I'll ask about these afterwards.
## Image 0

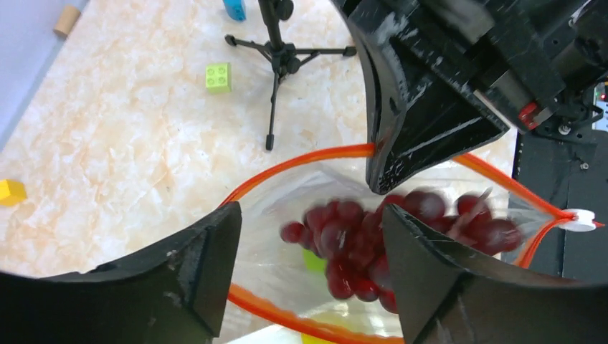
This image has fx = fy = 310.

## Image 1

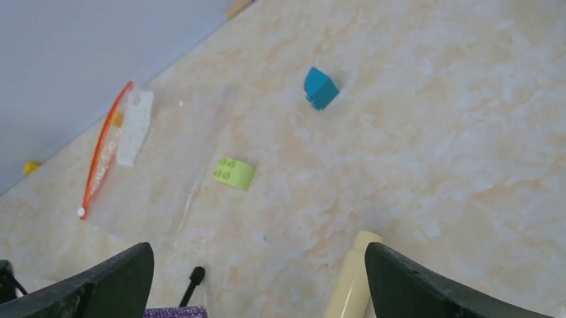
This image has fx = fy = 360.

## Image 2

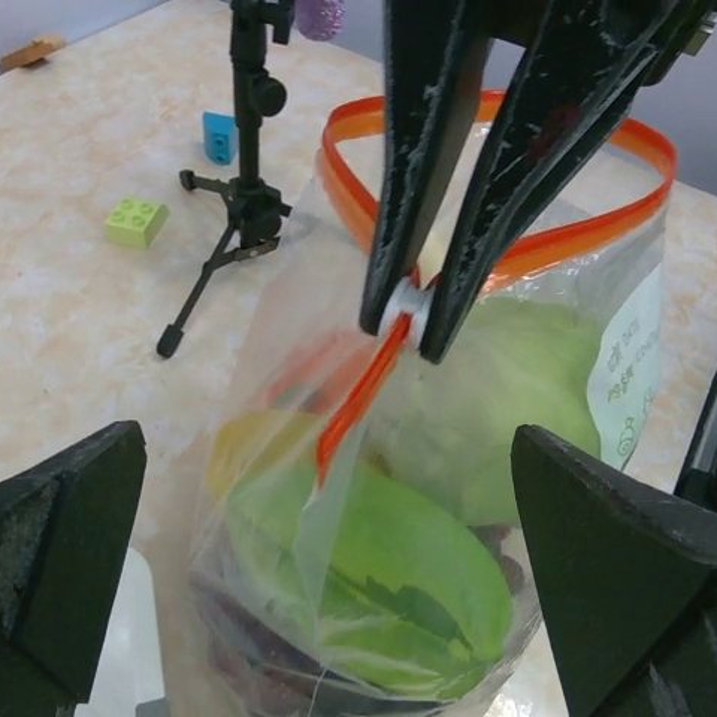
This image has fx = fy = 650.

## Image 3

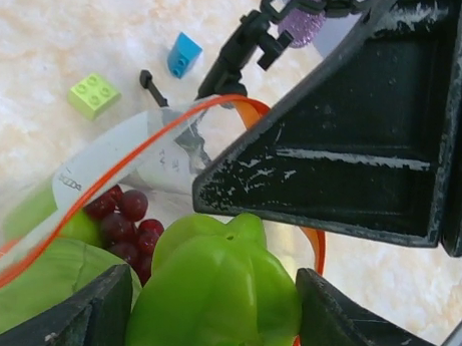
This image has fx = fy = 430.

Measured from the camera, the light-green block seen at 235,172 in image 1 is 446 mm away.
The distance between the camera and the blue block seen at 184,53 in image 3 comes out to 484 mm.
